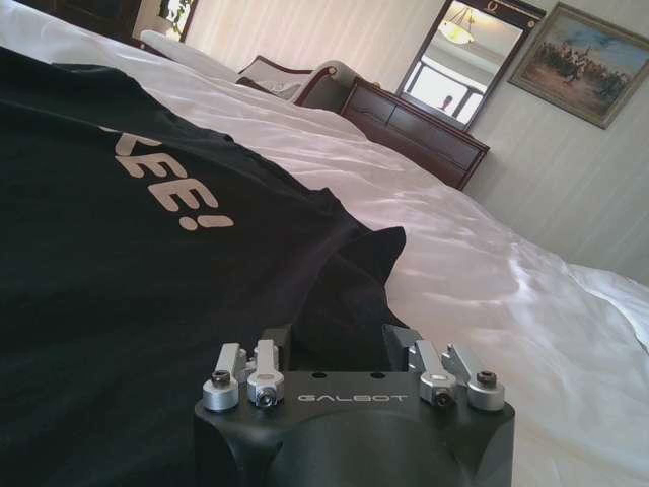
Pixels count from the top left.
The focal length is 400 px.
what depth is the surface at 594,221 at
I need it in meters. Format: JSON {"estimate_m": 2.912}
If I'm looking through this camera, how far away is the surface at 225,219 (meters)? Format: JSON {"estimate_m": 0.328}
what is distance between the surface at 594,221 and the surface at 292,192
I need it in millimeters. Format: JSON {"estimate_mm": 3218}
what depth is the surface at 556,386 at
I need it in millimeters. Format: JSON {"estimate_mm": 370}
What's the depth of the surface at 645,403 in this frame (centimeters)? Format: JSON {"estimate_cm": 43.7}
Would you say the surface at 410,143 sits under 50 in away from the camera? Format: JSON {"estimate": false}
